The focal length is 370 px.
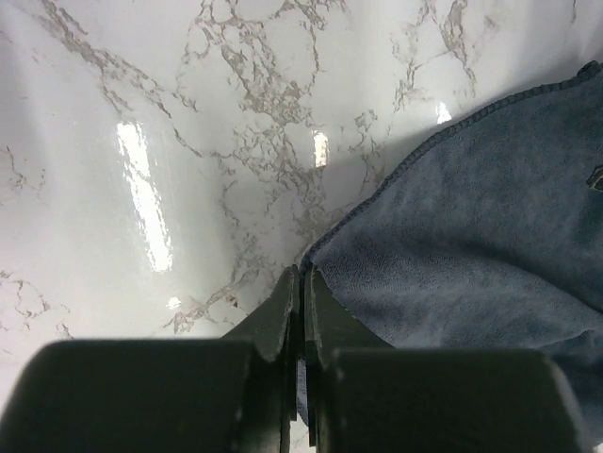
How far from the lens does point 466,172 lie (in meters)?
0.218

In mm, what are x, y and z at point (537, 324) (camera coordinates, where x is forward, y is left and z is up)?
(264, -166, -69)

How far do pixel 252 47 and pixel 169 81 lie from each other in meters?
0.040

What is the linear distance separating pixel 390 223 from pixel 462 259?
5.6cm

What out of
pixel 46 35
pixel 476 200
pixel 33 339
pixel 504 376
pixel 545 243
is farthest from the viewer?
pixel 545 243

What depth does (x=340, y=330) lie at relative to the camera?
0.273ft

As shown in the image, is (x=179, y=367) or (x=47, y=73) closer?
(x=179, y=367)

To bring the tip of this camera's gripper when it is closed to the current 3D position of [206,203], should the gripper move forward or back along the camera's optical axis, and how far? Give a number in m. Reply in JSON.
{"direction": "forward", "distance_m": 0.037}

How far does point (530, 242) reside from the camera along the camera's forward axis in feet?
0.808

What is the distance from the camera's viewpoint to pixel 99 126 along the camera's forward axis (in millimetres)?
161

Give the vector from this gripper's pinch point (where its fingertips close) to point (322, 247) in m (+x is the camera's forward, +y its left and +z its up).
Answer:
(0.036, -0.010, 0.009)

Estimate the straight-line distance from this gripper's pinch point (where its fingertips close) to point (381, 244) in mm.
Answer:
70

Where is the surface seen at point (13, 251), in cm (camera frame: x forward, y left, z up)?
(17.1, 13.8, -1.1)

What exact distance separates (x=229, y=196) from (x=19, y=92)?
3.78 inches

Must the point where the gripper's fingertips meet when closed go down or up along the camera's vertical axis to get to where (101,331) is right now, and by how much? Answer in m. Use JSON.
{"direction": "down", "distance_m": 0.037}

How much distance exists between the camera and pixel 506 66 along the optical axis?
0.200 meters

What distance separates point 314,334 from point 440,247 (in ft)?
0.528

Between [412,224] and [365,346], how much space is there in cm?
15.1

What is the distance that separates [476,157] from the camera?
0.216 m

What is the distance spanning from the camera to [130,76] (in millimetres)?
158

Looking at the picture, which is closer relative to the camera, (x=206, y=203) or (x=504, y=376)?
(x=504, y=376)

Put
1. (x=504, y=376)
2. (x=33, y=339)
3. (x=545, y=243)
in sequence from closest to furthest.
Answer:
1. (x=504, y=376)
2. (x=33, y=339)
3. (x=545, y=243)

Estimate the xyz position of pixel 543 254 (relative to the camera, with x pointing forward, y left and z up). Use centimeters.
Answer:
(25.2, -16.3, -1.8)

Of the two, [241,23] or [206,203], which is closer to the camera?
[241,23]

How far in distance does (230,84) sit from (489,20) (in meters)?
0.137

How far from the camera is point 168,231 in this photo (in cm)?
18.6

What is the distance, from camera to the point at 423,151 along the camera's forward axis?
20.2cm
